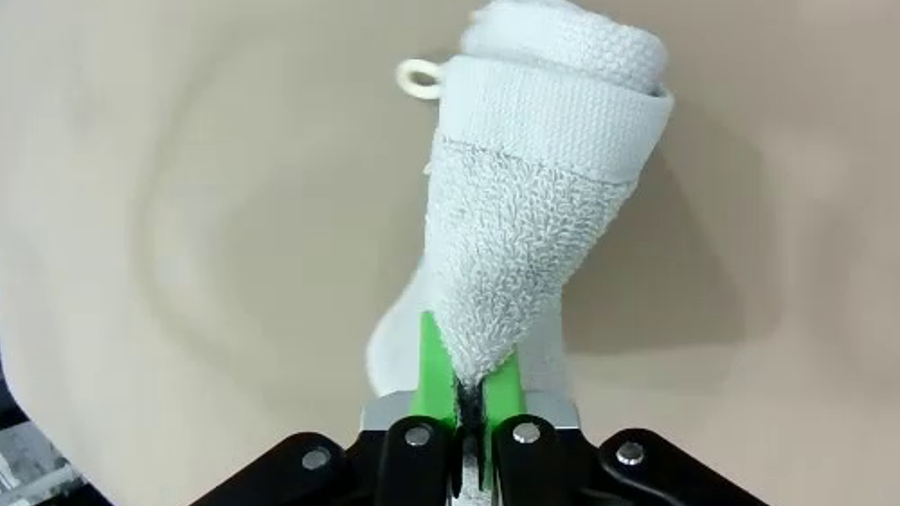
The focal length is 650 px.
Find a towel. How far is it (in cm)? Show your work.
Pixel: (557, 105)
Edge pixels: (454, 368), (585, 11)
Size in the image = sqrt((585 - 454)**2 + (368 - 11)**2) = 380 px
True size ~ 7.3 cm
Distance = focal length * true size / size in the image = 650 * 7.3 / 380 = 12.5 cm
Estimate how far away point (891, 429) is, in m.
0.21
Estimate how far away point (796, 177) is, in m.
0.23
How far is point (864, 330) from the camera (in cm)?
21.7
